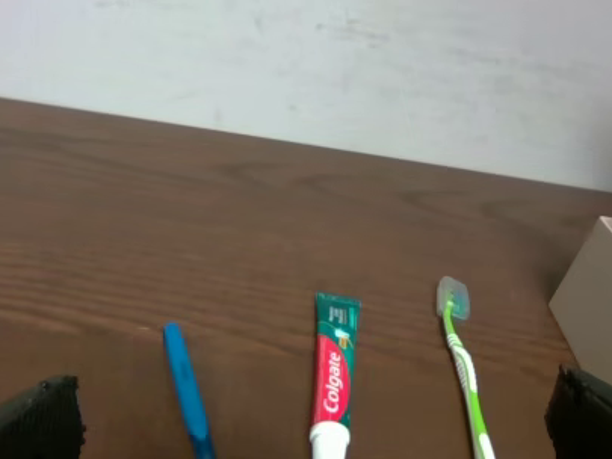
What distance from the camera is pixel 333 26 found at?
53.7 centimetres

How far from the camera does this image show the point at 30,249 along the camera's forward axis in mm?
364

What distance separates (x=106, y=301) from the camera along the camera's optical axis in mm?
336

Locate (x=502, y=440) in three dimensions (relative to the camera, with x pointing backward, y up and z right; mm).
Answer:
(-298, -128, 120)

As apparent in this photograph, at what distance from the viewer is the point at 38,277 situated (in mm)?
344

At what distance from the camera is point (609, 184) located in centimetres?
65.6

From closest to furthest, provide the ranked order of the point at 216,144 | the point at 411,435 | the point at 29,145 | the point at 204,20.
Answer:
the point at 411,435
the point at 29,145
the point at 204,20
the point at 216,144

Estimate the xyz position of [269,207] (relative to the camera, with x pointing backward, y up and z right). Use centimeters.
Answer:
(-47.5, 2.1, -3.5)

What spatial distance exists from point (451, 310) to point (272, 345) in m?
0.14

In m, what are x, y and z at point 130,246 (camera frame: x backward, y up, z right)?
(-0.389, -0.014, -0.139)

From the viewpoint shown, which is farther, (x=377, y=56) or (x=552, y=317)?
(x=377, y=56)

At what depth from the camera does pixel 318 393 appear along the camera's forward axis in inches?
11.03

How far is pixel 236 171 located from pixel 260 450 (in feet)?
1.05

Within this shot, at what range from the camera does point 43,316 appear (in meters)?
0.31

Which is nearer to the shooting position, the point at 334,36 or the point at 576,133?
the point at 334,36

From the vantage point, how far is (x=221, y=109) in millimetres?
589

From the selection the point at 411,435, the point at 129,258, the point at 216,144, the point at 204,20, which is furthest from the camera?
the point at 216,144

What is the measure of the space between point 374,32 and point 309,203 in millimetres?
210

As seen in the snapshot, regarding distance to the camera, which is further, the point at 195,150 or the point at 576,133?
the point at 576,133

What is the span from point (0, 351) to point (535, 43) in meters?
0.59

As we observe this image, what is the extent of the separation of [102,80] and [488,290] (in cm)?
47.7

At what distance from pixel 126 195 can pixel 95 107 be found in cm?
19.8

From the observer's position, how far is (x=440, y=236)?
0.49 m
